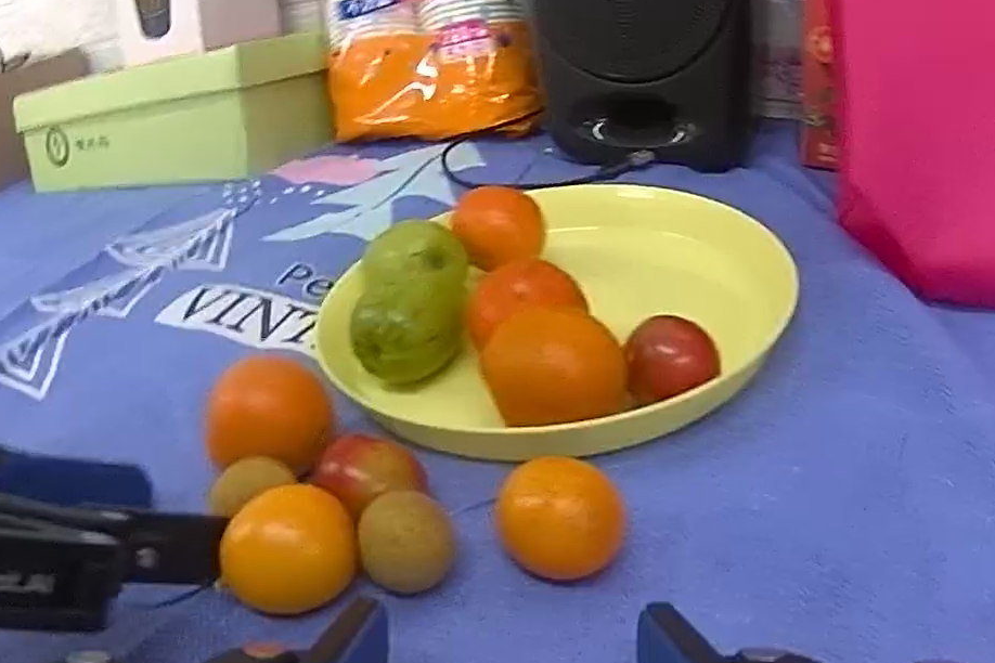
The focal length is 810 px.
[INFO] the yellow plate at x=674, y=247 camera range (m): 0.347
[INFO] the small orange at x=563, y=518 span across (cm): 3.3
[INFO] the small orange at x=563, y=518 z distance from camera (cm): 19.5
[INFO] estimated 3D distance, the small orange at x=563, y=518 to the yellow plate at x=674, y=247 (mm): 192
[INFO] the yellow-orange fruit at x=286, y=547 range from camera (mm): 189
